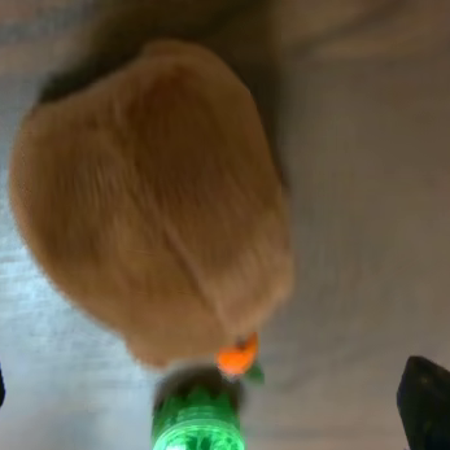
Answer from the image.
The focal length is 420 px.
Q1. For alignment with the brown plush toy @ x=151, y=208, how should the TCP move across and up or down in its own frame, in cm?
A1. left: 1.1, up: 3.3

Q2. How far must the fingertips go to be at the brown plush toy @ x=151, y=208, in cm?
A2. 4.3

